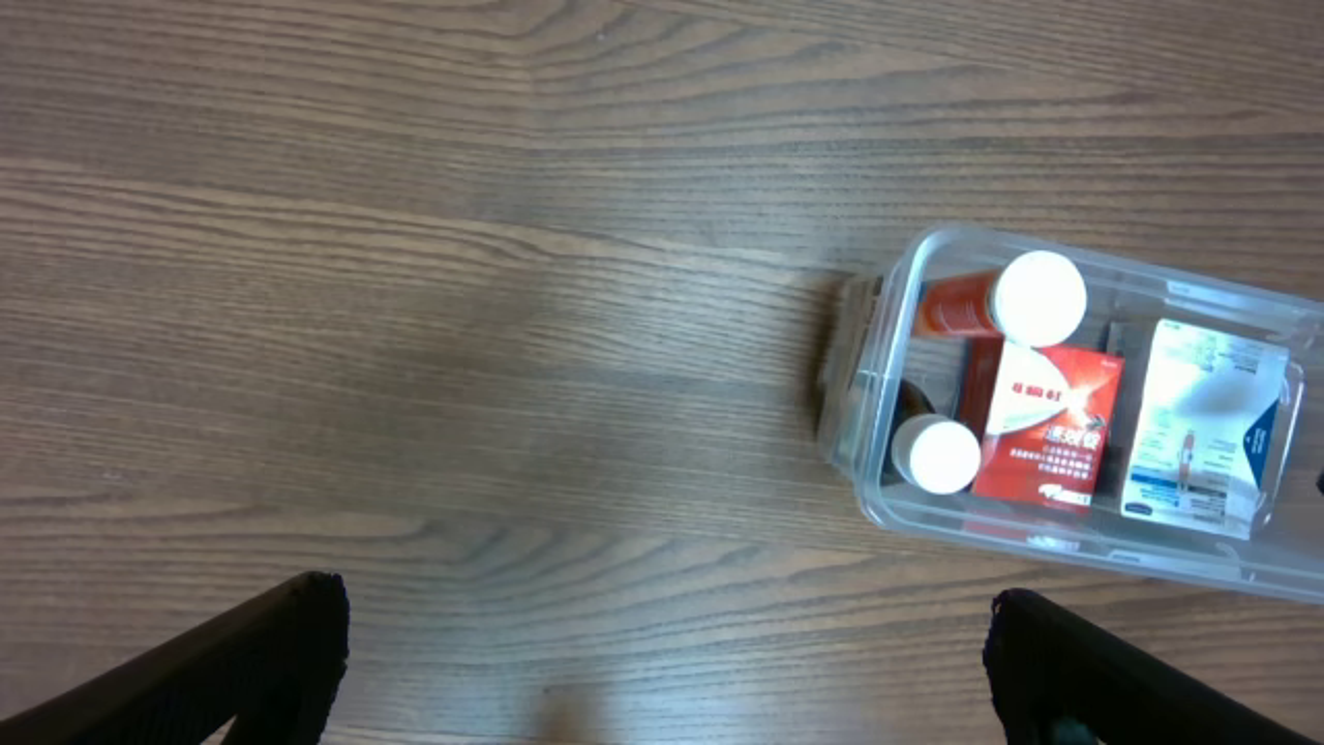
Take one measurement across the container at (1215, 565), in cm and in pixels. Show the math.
Actual size ~ 14.5 cm
Edges: (1058, 560), (1114, 256)
Apparent size = sqrt((1114 - 1058)**2 + (560 - 256)**2) = 309 px
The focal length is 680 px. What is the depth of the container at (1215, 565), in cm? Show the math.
Distance from the camera = focal length * actual size / apparent size = 680 * 14.5 / 309 = 31.9 cm
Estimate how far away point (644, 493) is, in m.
0.373
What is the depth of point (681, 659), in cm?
38.2
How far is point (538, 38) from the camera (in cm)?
34.9
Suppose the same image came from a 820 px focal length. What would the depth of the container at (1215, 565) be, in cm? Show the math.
Distance from the camera = focal length * actual size / apparent size = 820 * 14.5 / 309 = 38.5 cm
